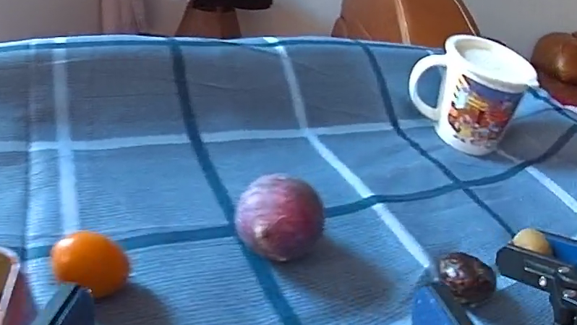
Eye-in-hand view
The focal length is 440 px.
Would you say the reddish-purple fruit near (281, 209) is wider than 10 cm?
No
What's the distance to the dark glossy round pastry near (466, 274) from the camera position (cm)? Number only.
24
What depth does the camera see the reddish-purple fruit near (281, 209) at (cm)? Number only.
24
Where along the depth axis is the cartoon mug, counting from the camera (cm)? Number only.
36
